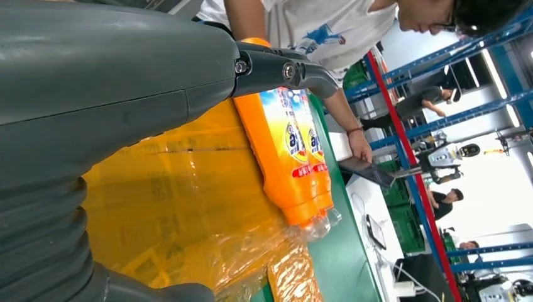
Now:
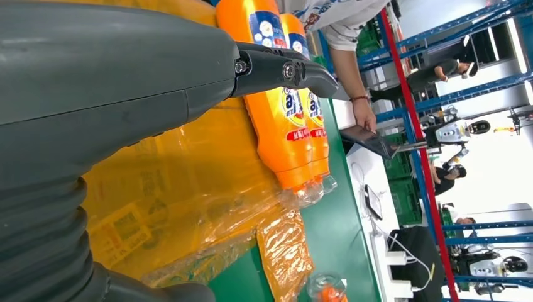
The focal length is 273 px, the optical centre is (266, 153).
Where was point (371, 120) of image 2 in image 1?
[367, 151]
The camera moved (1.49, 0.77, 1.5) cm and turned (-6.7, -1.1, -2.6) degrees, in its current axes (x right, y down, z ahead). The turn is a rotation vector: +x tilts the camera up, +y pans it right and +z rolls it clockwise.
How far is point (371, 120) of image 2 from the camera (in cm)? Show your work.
Same point in image 1: (367, 151)
Lens distortion: small
Corrected for the turn = (367, 151) rotated by (6.7, 1.1, 2.6) degrees = (374, 124)
Parallax in y = 124 - 120 = 4 px, too small to triangulate
Estimated depth ≈ 97.9 cm
